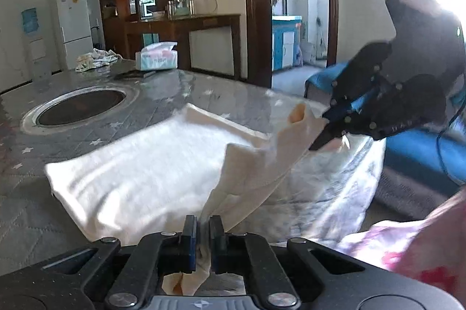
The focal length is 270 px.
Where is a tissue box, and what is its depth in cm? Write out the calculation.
Location: (157, 56)
Edge pixels: (135, 57), (177, 55)
Span in pixels = √((177 - 135)² + (57 - 55)²) = 42 px
Physical span ≈ 13.0 cm
Depth = focal length × physical span / span in pixels = 270 × 13.0 / 42 = 83.6 cm
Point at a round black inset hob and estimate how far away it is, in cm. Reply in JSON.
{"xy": [82, 107], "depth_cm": 61.5}
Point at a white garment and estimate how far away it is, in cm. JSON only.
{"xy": [142, 169], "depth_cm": 34.7}
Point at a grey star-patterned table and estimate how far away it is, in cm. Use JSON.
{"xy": [3, 177], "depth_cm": 35.9}
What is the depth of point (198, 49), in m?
2.821
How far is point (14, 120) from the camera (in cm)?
58.8
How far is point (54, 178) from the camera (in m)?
0.330
